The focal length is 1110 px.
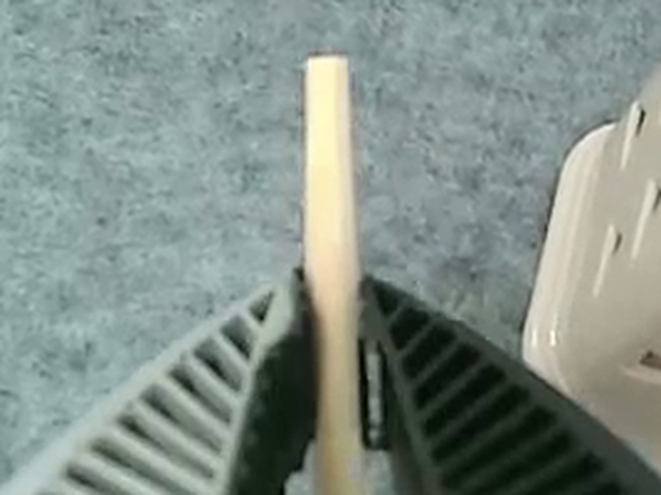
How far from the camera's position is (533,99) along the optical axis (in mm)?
234

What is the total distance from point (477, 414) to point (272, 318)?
0.085 feet

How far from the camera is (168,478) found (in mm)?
98

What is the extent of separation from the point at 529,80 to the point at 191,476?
0.518 feet

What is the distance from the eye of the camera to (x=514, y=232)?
0.710 ft

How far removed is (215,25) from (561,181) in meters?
0.08

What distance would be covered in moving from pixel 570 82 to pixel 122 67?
0.09m

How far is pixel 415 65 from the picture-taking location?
0.23 m

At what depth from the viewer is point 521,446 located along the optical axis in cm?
10.0

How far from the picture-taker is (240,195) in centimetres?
21.1

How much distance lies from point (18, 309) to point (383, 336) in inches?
3.71

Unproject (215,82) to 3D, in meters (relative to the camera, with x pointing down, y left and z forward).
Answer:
(-0.033, 0.023, 0.223)

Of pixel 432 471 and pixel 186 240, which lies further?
pixel 186 240

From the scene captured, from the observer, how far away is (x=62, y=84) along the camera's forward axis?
218mm

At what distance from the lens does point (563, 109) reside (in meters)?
0.23

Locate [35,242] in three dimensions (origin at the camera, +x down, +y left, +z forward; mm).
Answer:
(-1, 51, 201)

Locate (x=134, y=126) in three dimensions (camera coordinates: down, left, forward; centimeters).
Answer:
(-2.3, 3.7, 21.5)

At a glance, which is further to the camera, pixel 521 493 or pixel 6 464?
pixel 6 464

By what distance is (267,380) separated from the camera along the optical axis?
11.1 cm

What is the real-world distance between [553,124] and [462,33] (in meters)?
0.03

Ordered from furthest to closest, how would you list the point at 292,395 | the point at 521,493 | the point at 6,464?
the point at 6,464, the point at 292,395, the point at 521,493

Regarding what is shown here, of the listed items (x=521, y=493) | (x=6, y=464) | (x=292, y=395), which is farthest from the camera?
(x=6, y=464)
